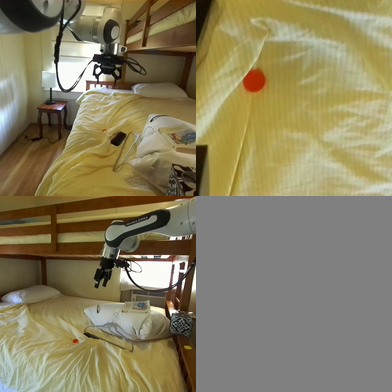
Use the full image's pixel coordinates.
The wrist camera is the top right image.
Question: How far is it from the blanket at column 330, row 129 over to the red token at column 254, row 80? I need it in m. Answer in JSON.
Answer: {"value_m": 0.142}

Question: Estimate the camera's range to the blanket at column 330, row 129. I need it in m. Answer in JSON.
Answer: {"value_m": 0.624}

Question: Who is nearer to the camera, the surface at column 261, row 188 or the red token at column 254, row 80? Answer in JSON.
Answer: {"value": "red token at column 254, row 80"}

Question: So how far is the surface at column 359, row 78 from the surface at column 252, row 51? I need it in m. Answer in JSON.
Answer: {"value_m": 0.159}

Question: From where this photo was taken, how far away is the surface at column 279, row 95? I need it in m. Answer in JSON.
Answer: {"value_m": 0.583}

